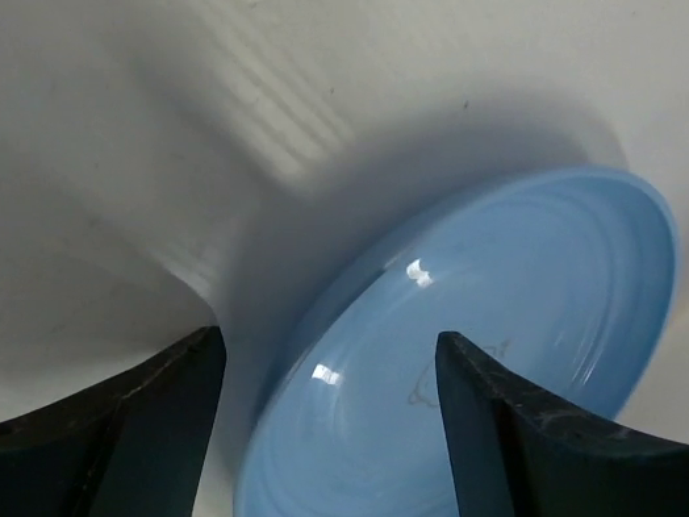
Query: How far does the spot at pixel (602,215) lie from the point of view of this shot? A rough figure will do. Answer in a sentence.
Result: The spot at pixel (602,215) is at a depth of 19 cm.
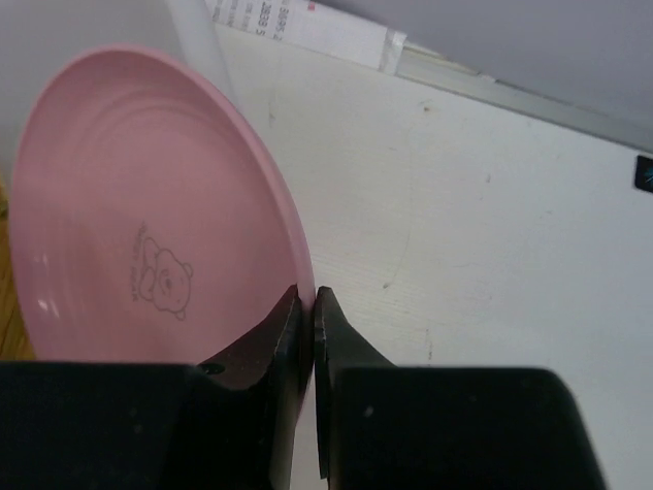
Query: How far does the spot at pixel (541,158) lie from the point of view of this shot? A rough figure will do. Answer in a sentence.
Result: The spot at pixel (541,158) is at a depth of 36 cm.
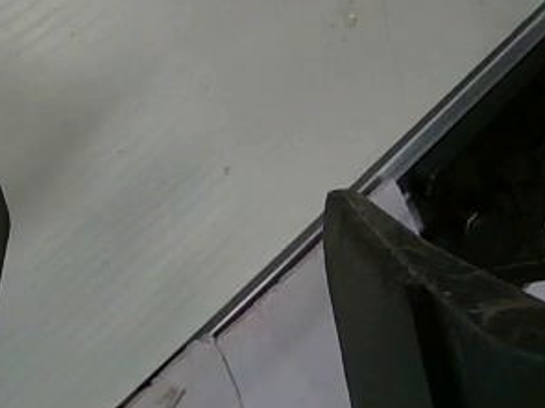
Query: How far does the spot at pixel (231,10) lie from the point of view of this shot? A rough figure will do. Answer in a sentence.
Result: The spot at pixel (231,10) is at a depth of 22 cm.
